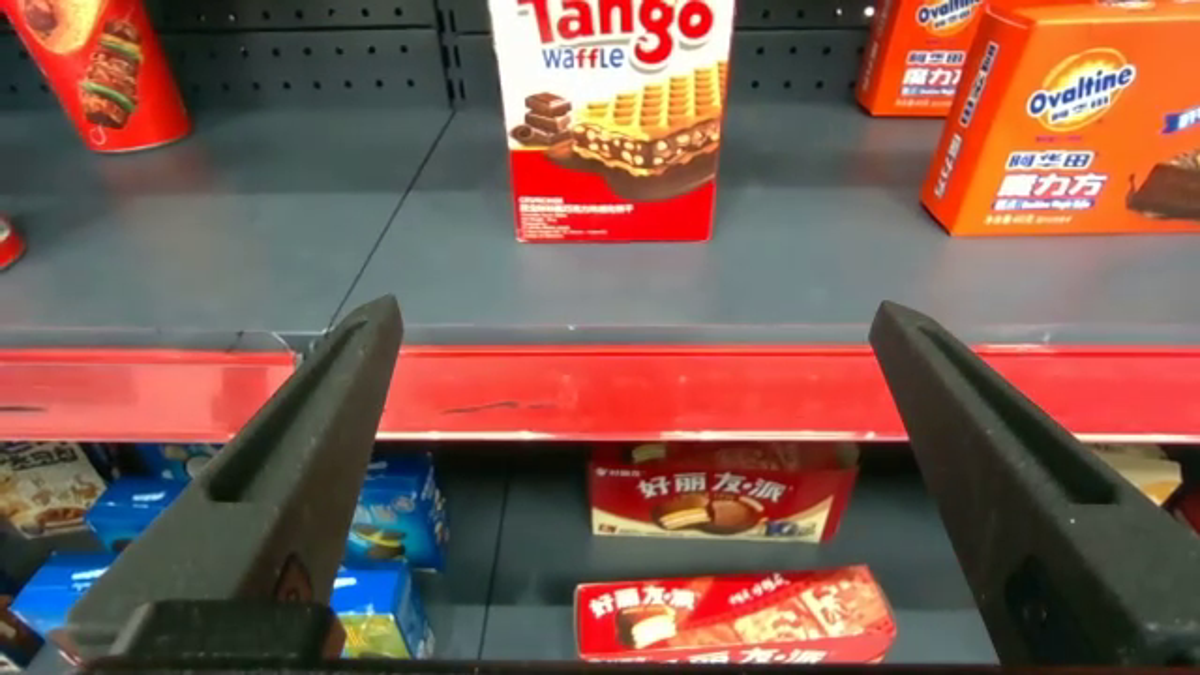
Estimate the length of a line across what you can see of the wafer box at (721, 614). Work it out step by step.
Real span ≈ 24.7 cm
Edges: (576, 614), (891, 614)
Span in the image = 891 - 576 = 315 px
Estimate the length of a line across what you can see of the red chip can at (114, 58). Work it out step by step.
Real span ≈ 7.3 cm
Edges: (51, 86), (158, 40)
Span in the image = √((158 - 51)² + (86 - 40)²) = 116 px
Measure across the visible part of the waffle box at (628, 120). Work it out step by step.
Real span ≈ 9.7 cm
Edges: (505, 120), (720, 120)
Span in the image = 720 - 505 = 215 px
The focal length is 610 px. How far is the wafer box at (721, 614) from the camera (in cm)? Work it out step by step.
Distance from the camera = focal length × real span / span in the image = 610 × 24.7 / 315 = 47.8 cm
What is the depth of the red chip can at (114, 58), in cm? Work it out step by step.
Distance from the camera = focal length × real span / span in the image = 610 × 7.3 / 116 = 38.4 cm
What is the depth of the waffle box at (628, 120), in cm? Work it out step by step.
Distance from the camera = focal length × real span / span in the image = 610 × 9.7 / 215 = 27.5 cm
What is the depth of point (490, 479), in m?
0.700
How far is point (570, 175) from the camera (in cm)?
28.6
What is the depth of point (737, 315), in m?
0.261
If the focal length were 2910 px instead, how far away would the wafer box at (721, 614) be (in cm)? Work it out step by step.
Distance from the camera = focal length × real span / span in the image = 2910 × 24.7 / 315 = 228.2 cm
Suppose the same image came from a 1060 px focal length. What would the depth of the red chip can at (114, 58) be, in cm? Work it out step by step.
Distance from the camera = focal length × real span / span in the image = 1060 × 7.3 / 116 = 66.7 cm
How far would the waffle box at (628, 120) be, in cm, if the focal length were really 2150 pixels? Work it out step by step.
Distance from the camera = focal length × real span / span in the image = 2150 × 9.7 / 215 = 97.0 cm
